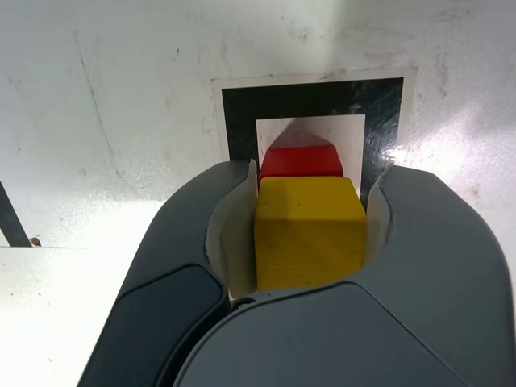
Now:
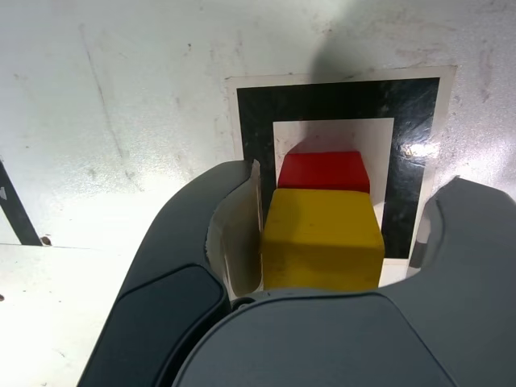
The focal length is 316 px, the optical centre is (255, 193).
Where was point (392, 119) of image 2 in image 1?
[363, 116]
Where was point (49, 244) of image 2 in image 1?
[39, 245]
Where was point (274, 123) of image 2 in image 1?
[257, 121]
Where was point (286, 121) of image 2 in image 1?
[268, 118]
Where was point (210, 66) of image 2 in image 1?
[196, 69]
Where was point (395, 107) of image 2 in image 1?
[365, 105]
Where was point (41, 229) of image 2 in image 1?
[31, 230]
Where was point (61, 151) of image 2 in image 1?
[53, 152]
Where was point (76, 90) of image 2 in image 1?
[68, 93]
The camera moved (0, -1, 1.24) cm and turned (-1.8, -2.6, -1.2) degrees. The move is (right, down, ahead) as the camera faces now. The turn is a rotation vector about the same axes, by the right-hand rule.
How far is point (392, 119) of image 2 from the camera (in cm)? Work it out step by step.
Match in image 1: (363, 116)
Lens distortion: small
Corrected for the turn = (363, 116) rotated by (1.8, 2.6, 1.2) degrees = (382, 106)
Disparity in y = 106 - 119 = -13 px
Pixels from centre = 106 - 193 = -87 px
Depth = (focal length * move down - pixels from centre * move ahead) / disparity = (316 * (-1) - (-87) * 1.24) / (-13) = (-316 - (-107.88)) / (-13) = -208.12 / (-13) = 16.0 cm
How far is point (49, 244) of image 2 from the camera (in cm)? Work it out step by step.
Match in image 1: (39, 245)
Lens distortion: small
Corrected for the turn = (39, 245) rotated by (1.8, 2.6, 1.2) degrees = (59, 229)
Disparity in y = 229 - 244 = -15 px
Pixels from centre = 229 - 193 = 36 px
Depth = (focal length * move down - pixels from centre * move ahead) / disparity = (316 * (-1) - 36 * 1.24) / (-15) = (-316 - 44.64) / (-15) = -360.64 / (-15) = 24.0 cm
